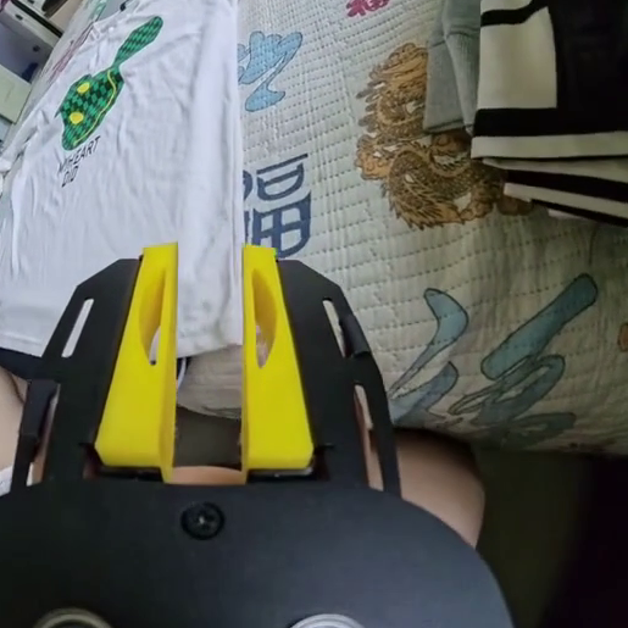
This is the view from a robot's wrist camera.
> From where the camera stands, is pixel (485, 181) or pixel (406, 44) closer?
Pixel (485, 181)
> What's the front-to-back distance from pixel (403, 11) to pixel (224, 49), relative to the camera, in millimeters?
181 mm
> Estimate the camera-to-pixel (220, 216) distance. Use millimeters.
633 mm
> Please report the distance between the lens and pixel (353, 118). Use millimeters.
576 mm
